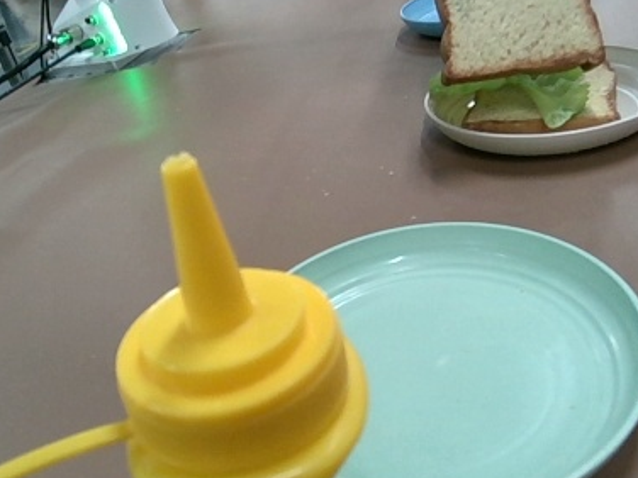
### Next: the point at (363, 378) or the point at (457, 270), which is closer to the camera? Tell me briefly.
the point at (363, 378)

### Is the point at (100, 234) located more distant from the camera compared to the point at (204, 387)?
Yes

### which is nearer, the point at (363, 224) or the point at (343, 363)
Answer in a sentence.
The point at (343, 363) sits closer.

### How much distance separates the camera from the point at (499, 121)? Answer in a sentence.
I'd say 19.9in.

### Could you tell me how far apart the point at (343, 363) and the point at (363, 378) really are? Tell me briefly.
~0.3in

